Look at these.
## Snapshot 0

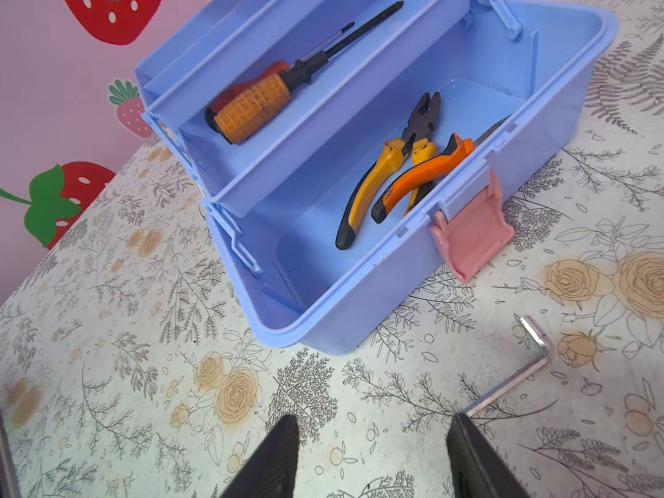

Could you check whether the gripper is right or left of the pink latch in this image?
left
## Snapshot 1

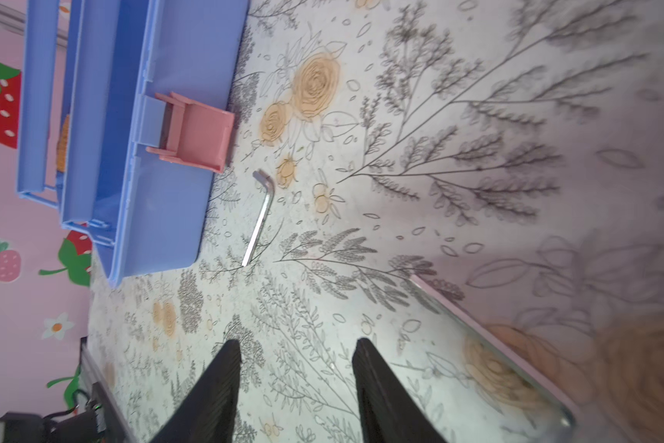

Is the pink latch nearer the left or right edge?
left
